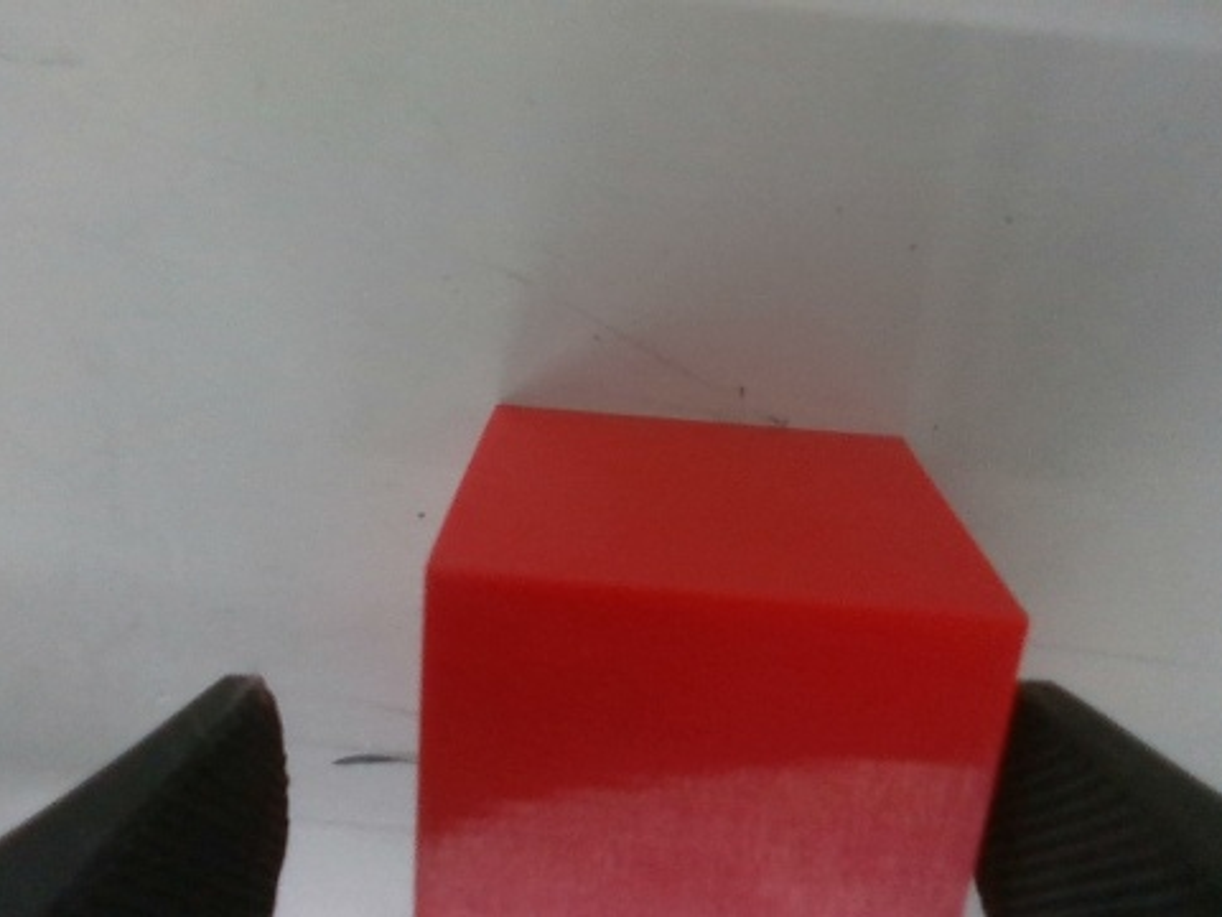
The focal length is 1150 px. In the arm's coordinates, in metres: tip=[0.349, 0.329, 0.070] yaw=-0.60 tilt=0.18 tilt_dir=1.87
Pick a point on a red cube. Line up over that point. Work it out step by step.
Red cube: at (716, 635)
Going straight down, the gripper lands at: (631, 764)
Error right in the image ≈ 0.009 m
Error up in the image ≈ 0.019 m
Image right, in the arm's axes = (cos(yaw), sin(yaw)) = (cos(-0.60), sin(-0.60)) = (0.825, -0.565)
Image up, in the arm's axes = (-sin(yaw), cos(yaw)) = (0.565, 0.825)
Move = error right * image right + error up * image up = 0.009 * (0.825, -0.565) + 0.019 * (0.565, 0.825) = (0.018, 0.011) m
Goal = tip + move = (0.349, 0.329) + (0.018, 0.011) = (0.367, 0.340) m
Length of the move = sqrt(0.018^2 + 0.011^2) = 0.021 m
Already lined up (within 0.02 m)? 0.021 >= 0.02, so no
